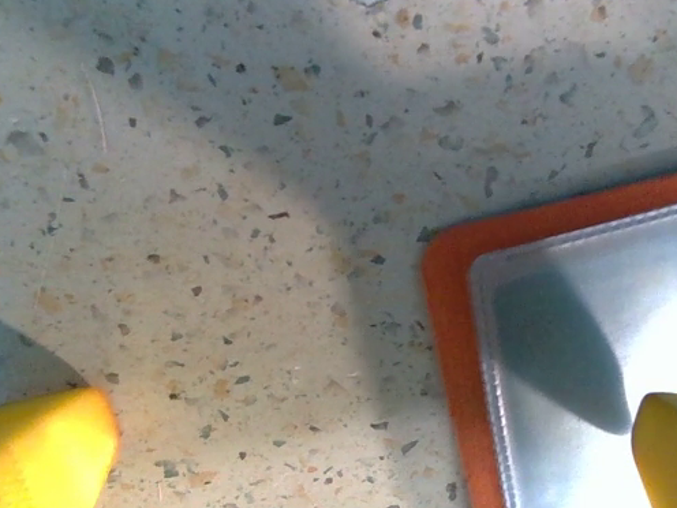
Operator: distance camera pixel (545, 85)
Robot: 8.1 cm
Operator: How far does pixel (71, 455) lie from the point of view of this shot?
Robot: 8.5 cm
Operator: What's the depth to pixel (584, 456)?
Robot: 10.5 cm
